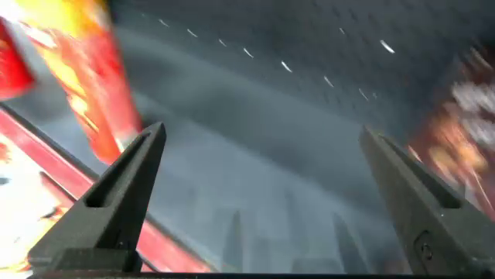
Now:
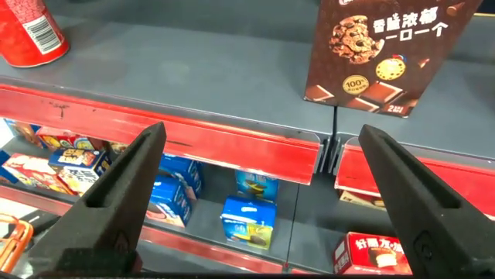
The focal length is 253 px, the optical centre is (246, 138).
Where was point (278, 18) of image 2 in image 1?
[348, 171]
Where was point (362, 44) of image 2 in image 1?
out of view
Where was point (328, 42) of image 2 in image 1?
out of view
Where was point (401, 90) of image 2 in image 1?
out of view
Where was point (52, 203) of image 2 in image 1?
hidden
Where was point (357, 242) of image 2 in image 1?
out of view
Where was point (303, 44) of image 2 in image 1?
[368, 221]
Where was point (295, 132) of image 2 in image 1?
out of view
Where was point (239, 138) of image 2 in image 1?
out of view
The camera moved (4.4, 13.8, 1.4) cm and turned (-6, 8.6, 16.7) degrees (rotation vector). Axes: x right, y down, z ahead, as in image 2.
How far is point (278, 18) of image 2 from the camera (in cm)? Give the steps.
Match in image 1: (348, 171)
Lens distortion: small
Corrected for the turn = (348, 171) rotated by (6, -8.6, -16.7) degrees = (307, 120)
Shift in y = 120 − 18 = 102 px
Pixels from centre = 120 − 138 = -18 px
Depth = (focal length × move down − pixels from centre × move ahead) ÷ shift = (253 × 13.8 − (-18) × 1.4) ÷ 102 = (3491.4 − (-25.2)) ÷ 102 = 3516.6 ÷ 102 = 34.5 cm
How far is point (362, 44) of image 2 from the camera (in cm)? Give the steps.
Match in image 1: out of view, so can't triangulate
Estimated depth ≈ 17.8 cm
